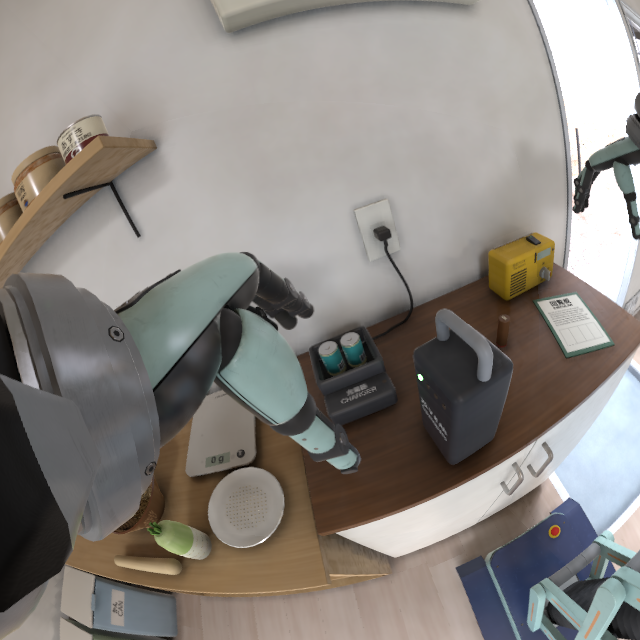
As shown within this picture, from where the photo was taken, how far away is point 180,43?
0.251 metres

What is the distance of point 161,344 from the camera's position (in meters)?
0.060

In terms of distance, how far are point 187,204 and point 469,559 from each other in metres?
1.400

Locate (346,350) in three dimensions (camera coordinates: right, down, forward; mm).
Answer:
(44, 51, 463)

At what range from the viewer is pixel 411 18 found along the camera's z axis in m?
0.272

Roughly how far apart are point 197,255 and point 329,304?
0.279 meters

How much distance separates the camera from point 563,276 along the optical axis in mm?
484

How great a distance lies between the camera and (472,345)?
21.7 cm

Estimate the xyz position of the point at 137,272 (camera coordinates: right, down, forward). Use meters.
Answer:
(-0.353, -0.092, 0.455)

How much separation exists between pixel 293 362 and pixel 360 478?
13.21 inches

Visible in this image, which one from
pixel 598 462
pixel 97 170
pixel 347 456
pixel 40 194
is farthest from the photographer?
pixel 598 462

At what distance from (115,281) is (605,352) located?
3.091 feet

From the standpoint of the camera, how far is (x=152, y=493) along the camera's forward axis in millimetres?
375

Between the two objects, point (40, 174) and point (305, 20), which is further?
point (305, 20)

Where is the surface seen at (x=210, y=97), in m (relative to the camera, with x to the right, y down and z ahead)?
(-0.176, -0.357, 0.323)

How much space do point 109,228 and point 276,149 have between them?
1.111 ft

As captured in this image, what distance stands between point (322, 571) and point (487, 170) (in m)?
0.778

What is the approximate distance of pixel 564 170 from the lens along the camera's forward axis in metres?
0.470

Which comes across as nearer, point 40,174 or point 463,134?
point 40,174

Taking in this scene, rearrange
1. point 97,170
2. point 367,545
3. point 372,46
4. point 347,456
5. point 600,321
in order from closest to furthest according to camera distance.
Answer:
point 347,456, point 97,170, point 372,46, point 600,321, point 367,545

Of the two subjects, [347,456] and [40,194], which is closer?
[347,456]

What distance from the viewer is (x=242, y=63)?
300 mm

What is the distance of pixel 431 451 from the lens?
1.134 feet
